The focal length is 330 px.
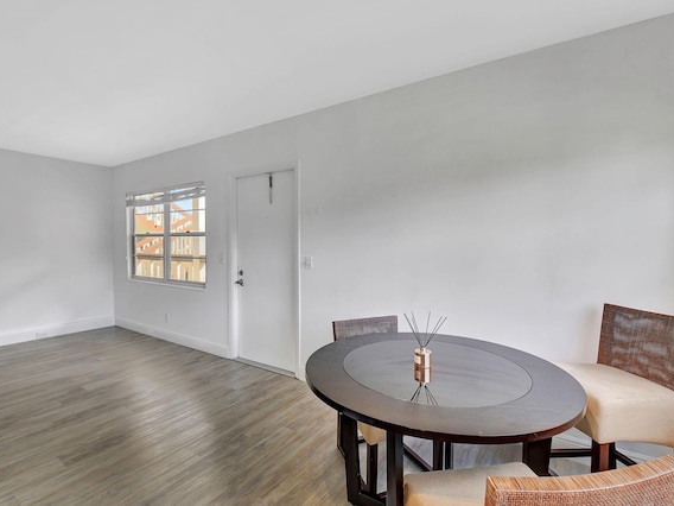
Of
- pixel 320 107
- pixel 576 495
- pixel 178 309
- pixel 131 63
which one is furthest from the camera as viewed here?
pixel 178 309

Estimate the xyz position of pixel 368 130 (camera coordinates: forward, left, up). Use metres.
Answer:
(2.72, -0.26, 1.02)

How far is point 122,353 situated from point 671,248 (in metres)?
5.05

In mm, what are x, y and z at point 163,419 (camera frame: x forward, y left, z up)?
(2464, 1313, -1257)

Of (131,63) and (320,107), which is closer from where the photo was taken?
(131,63)

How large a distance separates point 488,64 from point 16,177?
5.63 m

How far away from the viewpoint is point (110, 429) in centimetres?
233

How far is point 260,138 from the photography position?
341 centimetres

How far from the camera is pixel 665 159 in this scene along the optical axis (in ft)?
5.91

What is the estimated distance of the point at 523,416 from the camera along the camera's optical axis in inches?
42.2

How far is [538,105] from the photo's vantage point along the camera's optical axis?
2.09m

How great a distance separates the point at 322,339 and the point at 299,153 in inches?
69.2

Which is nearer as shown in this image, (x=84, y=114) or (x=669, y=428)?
(x=669, y=428)

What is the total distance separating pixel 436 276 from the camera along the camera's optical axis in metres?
2.44

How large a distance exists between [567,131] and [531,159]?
242 millimetres

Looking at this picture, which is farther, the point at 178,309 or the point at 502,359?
the point at 178,309

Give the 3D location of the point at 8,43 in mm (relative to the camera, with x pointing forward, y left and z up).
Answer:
(1951, 1969, 1258)

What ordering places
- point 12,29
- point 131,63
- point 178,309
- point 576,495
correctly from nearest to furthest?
1. point 576,495
2. point 12,29
3. point 131,63
4. point 178,309

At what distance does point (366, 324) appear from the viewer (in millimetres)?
2080

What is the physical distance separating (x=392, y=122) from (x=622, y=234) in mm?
1678

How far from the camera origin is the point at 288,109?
3000 mm

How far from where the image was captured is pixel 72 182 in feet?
15.7

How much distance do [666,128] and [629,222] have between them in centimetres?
52
